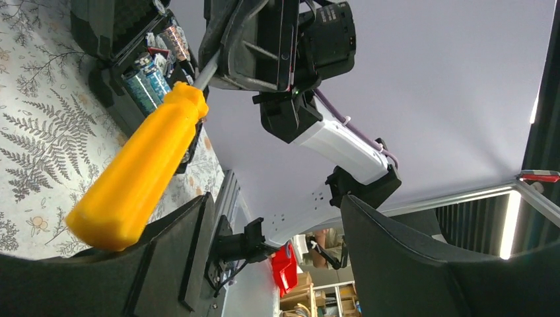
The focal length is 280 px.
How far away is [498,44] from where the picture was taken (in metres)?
0.74

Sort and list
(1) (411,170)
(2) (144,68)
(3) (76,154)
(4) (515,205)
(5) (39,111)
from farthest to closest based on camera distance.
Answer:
(4) (515,205)
(1) (411,170)
(2) (144,68)
(3) (76,154)
(5) (39,111)

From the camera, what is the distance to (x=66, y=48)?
38.0 cm

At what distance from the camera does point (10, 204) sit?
0.27 m

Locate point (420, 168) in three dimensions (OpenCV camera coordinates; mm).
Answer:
(465, 24, 947)

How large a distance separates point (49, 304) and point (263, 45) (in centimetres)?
19.9

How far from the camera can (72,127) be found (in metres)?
0.36

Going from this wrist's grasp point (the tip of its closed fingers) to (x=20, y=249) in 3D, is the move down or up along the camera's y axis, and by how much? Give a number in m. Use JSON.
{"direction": "down", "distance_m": 0.066}

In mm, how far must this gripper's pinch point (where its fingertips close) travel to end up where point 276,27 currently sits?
131

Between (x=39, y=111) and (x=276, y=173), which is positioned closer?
(x=39, y=111)

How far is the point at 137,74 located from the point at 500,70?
0.90 meters

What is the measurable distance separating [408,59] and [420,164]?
35.4 cm

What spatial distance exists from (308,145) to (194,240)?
295 millimetres

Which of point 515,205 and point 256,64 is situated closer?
point 256,64

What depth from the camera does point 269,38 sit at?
20.9cm

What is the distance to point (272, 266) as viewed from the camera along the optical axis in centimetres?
115.5

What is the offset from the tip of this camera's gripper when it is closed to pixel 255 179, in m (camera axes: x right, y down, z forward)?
(-0.088, 0.042, 0.828)

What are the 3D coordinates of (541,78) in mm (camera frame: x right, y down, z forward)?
(725, -233, 784)

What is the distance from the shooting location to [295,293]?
12.360 feet

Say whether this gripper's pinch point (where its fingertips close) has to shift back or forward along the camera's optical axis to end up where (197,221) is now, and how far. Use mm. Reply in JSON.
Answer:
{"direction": "back", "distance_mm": 31}

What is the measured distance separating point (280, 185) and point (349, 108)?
352mm

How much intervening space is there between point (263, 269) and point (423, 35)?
892 mm

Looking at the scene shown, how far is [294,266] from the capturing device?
1251mm

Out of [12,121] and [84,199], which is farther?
[12,121]

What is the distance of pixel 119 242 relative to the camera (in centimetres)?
7.0

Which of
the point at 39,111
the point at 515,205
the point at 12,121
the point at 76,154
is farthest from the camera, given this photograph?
the point at 515,205

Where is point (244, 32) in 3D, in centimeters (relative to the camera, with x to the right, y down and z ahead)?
(-2.2, -7.7, 16.9)
